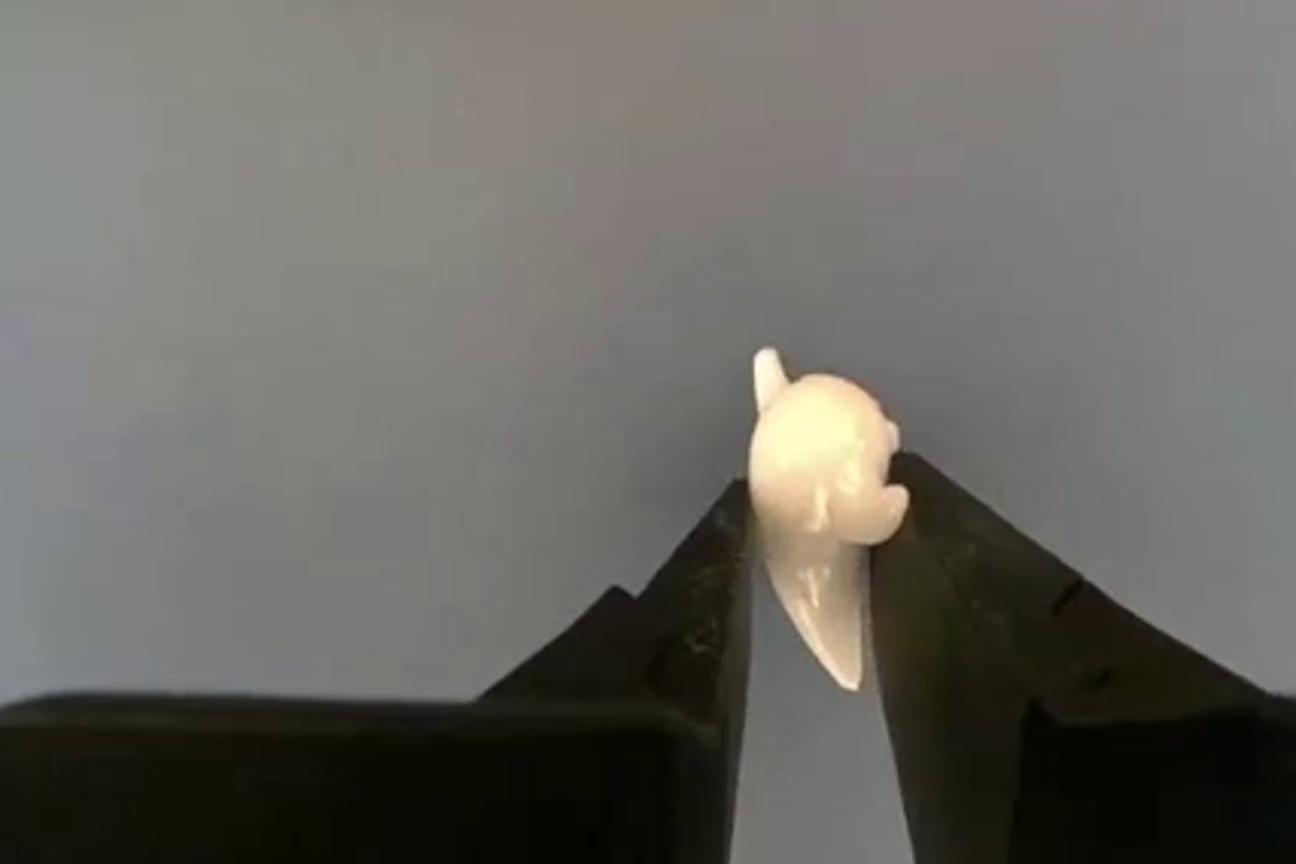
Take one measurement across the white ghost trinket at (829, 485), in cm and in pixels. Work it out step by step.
Real size ≈ 3.3 cm
Edges: (829, 375), (829, 673)
Size in pixels = 673 - 375 = 298 px
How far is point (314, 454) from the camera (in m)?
0.111
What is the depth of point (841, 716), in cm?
11.2
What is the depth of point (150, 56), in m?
0.108
